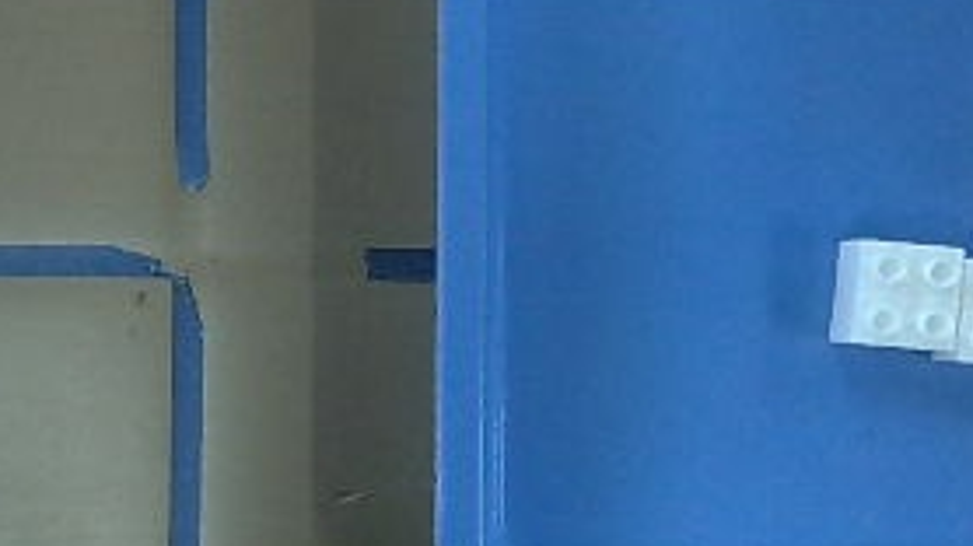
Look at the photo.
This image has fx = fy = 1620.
grip width for the block at pixel x=897, y=295 (cm) ... 3.7
depth to the block at pixel x=897, y=295 (cm) ... 49.5
